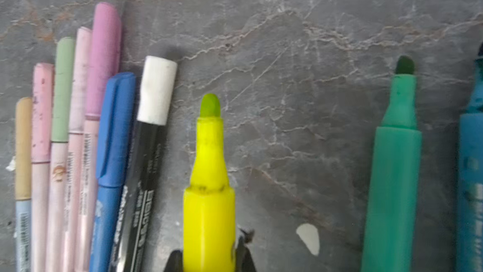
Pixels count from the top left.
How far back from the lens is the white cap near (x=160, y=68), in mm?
142 mm
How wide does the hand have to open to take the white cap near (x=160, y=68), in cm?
1.6 cm
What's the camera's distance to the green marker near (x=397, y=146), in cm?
10.4 cm
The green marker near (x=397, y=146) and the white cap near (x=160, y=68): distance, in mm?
105 mm
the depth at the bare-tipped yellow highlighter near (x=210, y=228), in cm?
7.7 cm
